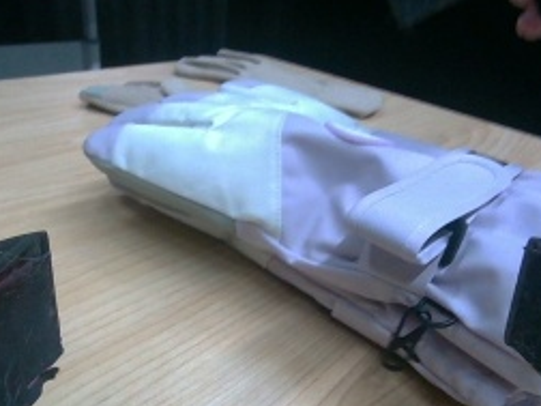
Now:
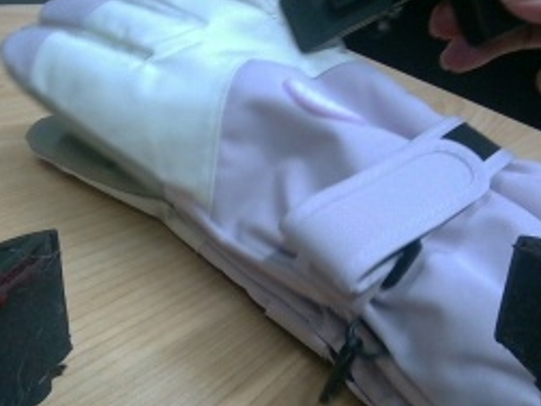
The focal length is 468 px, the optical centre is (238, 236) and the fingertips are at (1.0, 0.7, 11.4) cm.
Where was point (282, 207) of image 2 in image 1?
[343, 218]
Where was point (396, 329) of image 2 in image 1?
[459, 299]
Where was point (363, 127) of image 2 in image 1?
[398, 150]
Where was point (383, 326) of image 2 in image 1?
[447, 298]
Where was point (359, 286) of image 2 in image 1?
[422, 256]
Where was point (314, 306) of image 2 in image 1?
[377, 303]
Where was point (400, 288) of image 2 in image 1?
[455, 264]
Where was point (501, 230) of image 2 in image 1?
[532, 212]
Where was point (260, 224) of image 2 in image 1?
[325, 240]
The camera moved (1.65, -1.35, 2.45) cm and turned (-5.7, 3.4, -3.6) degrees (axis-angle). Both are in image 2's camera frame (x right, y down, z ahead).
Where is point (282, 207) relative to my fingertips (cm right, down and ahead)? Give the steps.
Match in image 1: (343, 218)
Lens distortion: small
Without the rotation = (343, 218) rotated by (5.7, -3.4, 3.6) degrees = (317, 177)
Parallax in x = 317 - 282 = 35 px
Pixels from centre = 317 - 238 = 79 px
Depth = (focal length * move right - pixels from centre * move ahead) / parallax = (468 * 1.65 - 79 * 2.45) / 35 = (772.2 - 193.55) / 35 = 578.65 / 35 = 16.5 cm
Right of the camera = (x - centre x) * depth / focal length = (282 - 238) * 16.5 / 468 = 1.6 cm
Down from the camera = (y - centre y) * depth / focal length = (207 - 236) * 16.5 / 468 = -1.0 cm
Offset = (right, down, depth) - fingertips = (1.6, -1.0, 16.5) - (1.0, 0.7, 11.4) = (0.6, -1.7, 5.1) cm
If I closed now, would that point be between the fingertips? no
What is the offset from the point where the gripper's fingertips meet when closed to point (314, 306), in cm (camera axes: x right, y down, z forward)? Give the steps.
Match in image 1: (377, 303)
Lens distortion: small
Without the rotation = (377, 303) rotated by (5.7, -3.4, 3.6) degrees = (343, 263)
Parallax in y = 263 - 306 = -43 px
Pixels from centre = 263 - 236 = 27 px
Depth = (focal length * move down - pixels from centre * move ahead) / parallax = (468 * (-1.35) - 27 * 2.45) / (-43) = (-631.8 - 66.15) / (-43) = -697.95 / (-43) = 16.2 cm
Right of the camera = (x - centre x) * depth / focal length = (314 - 238) * 16.2 / 468 = 2.6 cm
Down from the camera = (y - centre y) * depth / focal length = (306 - 236) * 16.2 / 468 = 2.4 cm
Offset = (right, down, depth) - fingertips = (2.6, 2.4, 16.2) - (1.0, 0.7, 11.4) = (1.6, 1.7, 4.8) cm
If I closed now, would that point be between the fingertips? no
